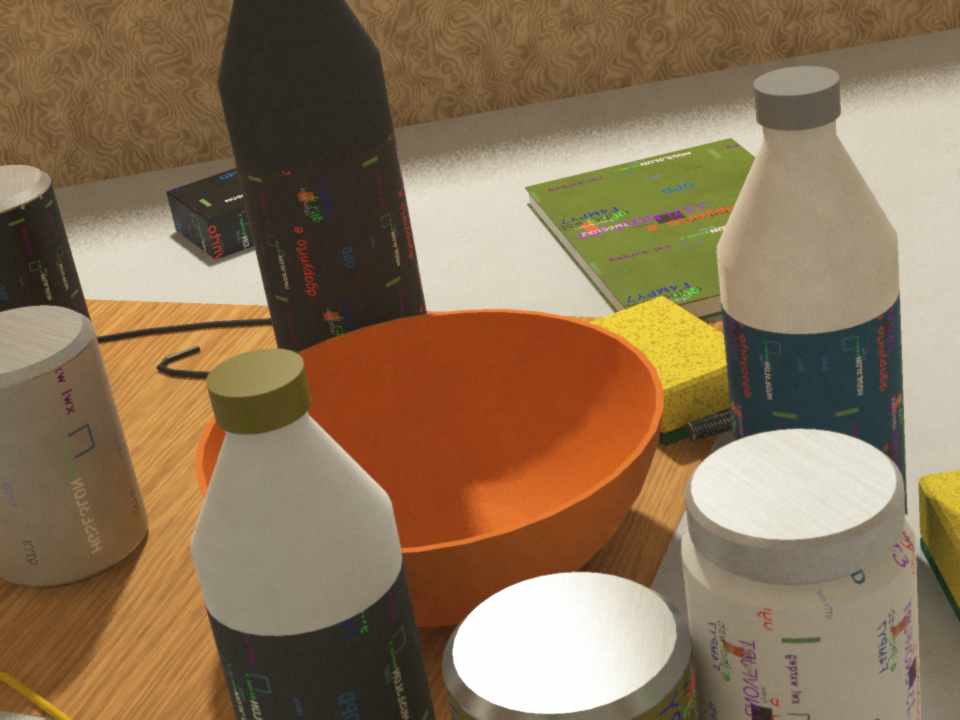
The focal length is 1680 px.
Question: Estimate the camera's range to the bowl at column 486, row 442. Give it in cm. A rough figure will do. Return JSON.
Answer: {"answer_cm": 78}

Question: How far do you reckon the bottle at column 301, row 561 is from the bowl at column 486, row 442? Give it in cm. A rough figure will do. Return JSON.
Answer: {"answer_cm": 28}

Question: Between the jar at column 801, row 581 and pixel column 401, row 258, what's closest to the camera? Return JSON.
Answer: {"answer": "jar at column 801, row 581"}

Question: I need to know which of pixel column 81, row 520 and the bottle at column 301, row 561 is farther from the camera. Return JSON.
Answer: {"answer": "pixel column 81, row 520"}

Question: How far off is pixel column 31, row 158 from whoever took this picture? Give it in cm. A rough figure will do. Return JSON.
Answer: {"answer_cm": 122}

